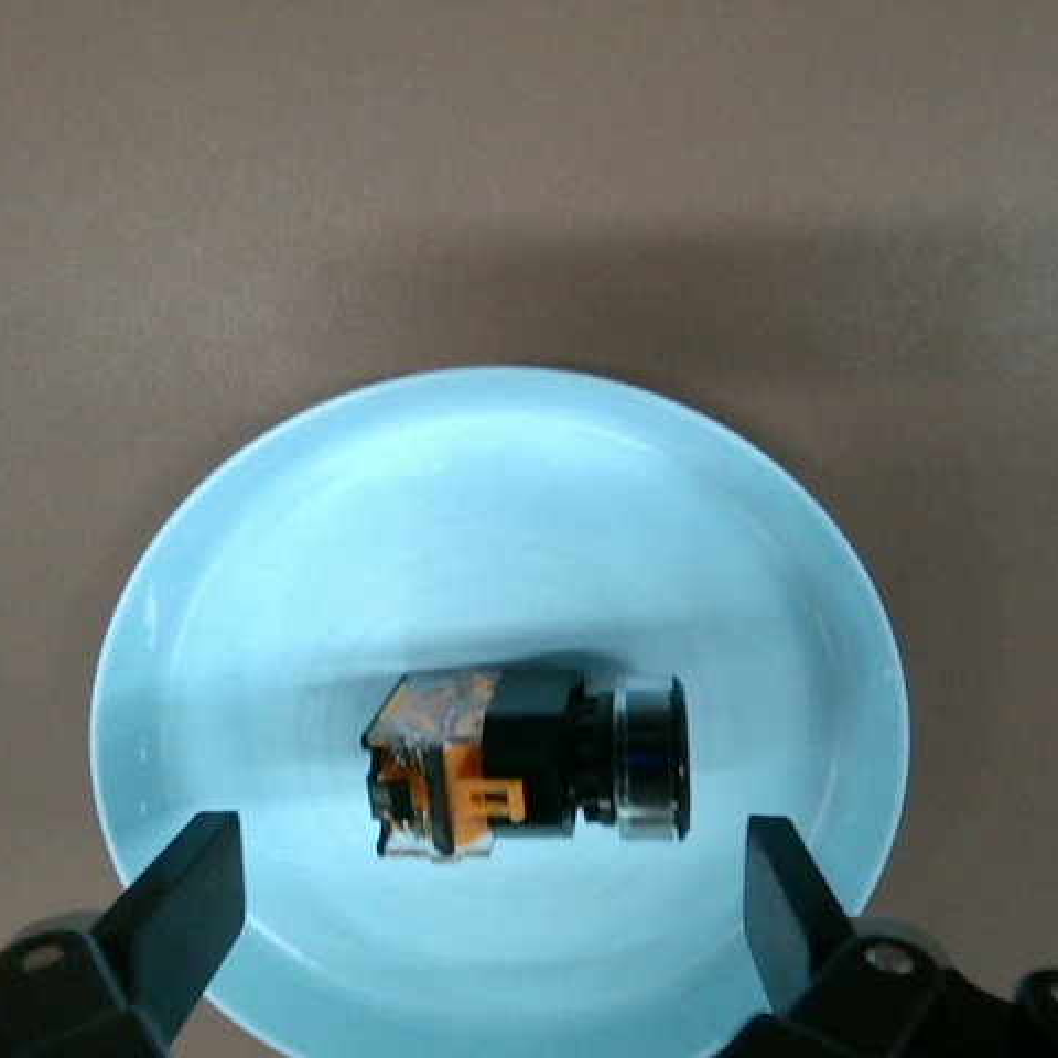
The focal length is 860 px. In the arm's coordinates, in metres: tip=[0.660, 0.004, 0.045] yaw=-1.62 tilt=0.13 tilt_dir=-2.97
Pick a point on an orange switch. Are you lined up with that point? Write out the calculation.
Orange switch: pixel (523, 765)
Spot straight below the gripper: (495, 828)
Error right in the picture ≈ 0.006 m
Error up in the picture ≈ 0.014 m
Picture right, in the arm's axes = (cos(yaw), sin(yaw)) = (cos(-1.62), sin(-1.62)) = (-0.049, -0.999)
Picture up, in the arm's axes = (-sin(yaw), cos(yaw)) = (0.999, -0.049)
Move = error right × picture right + error up × picture up = 0.006 × (-0.049, -0.999) + 0.014 × (0.999, -0.049) = (0.014, -0.007) m
Target = tip + move = (0.660, 0.004) + (0.014, -0.007) = (0.674, -0.003) m
Length of the move = √(0.014² + (-0.007)²) = 0.016 m
Lined up (within 0.02 m)? 0.016 < 0.02, so yes
